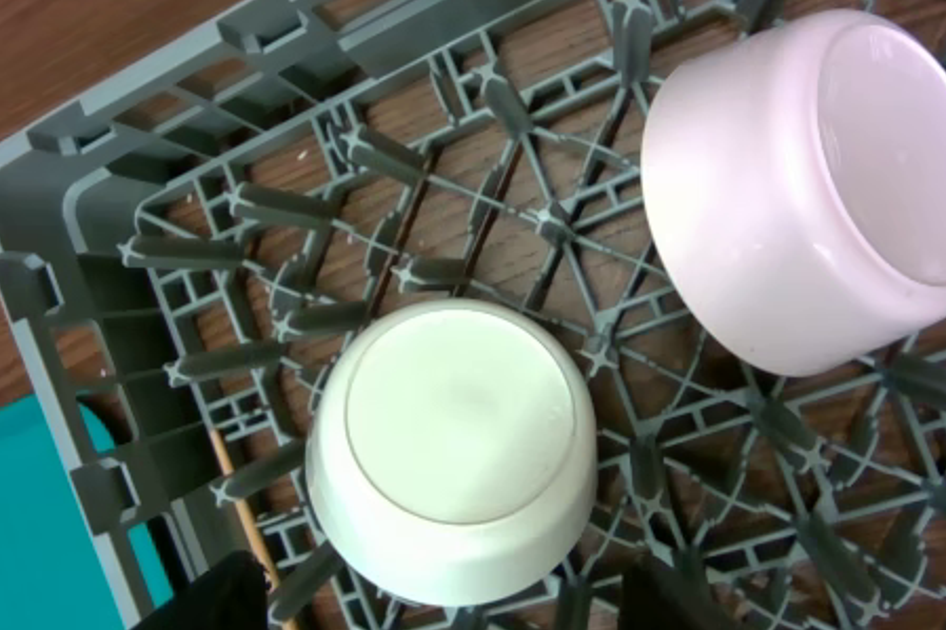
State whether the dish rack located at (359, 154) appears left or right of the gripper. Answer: Left.
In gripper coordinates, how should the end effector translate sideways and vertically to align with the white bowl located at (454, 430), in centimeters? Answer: 0.4 centimetres to the right; 5.5 centimetres down.
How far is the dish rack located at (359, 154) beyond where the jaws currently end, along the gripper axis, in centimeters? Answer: 18.4 centimetres.
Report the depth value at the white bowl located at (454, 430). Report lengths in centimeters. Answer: 23.6 centimetres.
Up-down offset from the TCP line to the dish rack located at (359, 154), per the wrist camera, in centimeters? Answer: 2.9 centimetres up.
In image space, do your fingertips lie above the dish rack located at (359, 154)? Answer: No.
